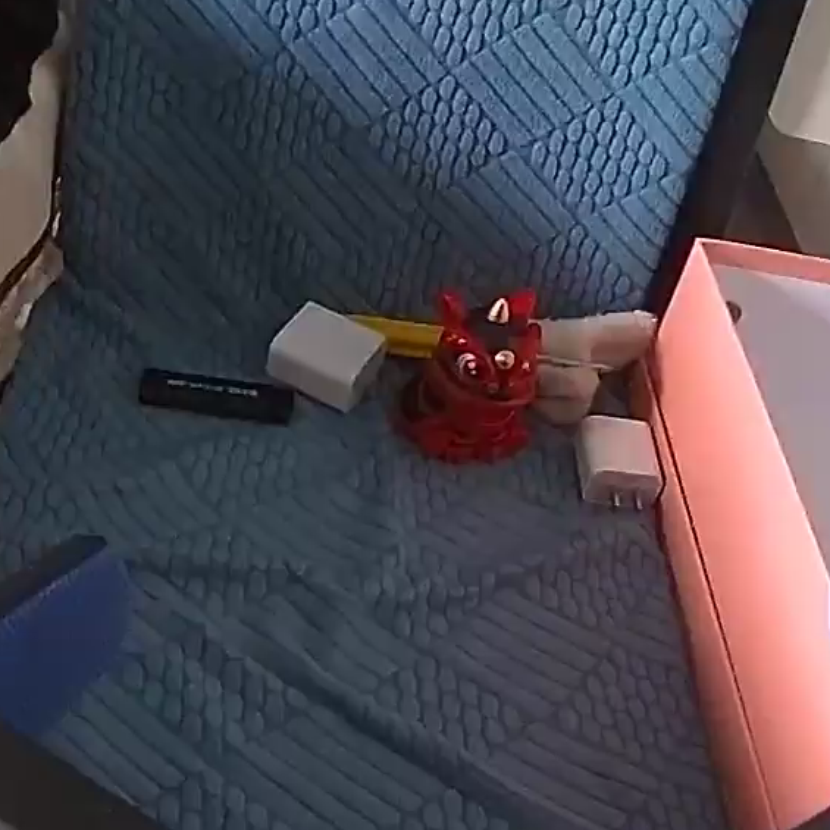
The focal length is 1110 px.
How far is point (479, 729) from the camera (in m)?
0.477
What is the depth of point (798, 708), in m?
0.435
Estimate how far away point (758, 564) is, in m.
0.489
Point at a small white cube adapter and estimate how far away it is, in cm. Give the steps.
Location: (325, 354)
Edges: (280, 332), (374, 381)
Size in pixels = sqrt((374 - 280)^2 + (381 - 332)^2) = 106 px
Actual size ≈ 6.1 cm
Distance = focal length * actual size / size in pixels = 1110 * 6.1 / 106 = 63.9 cm
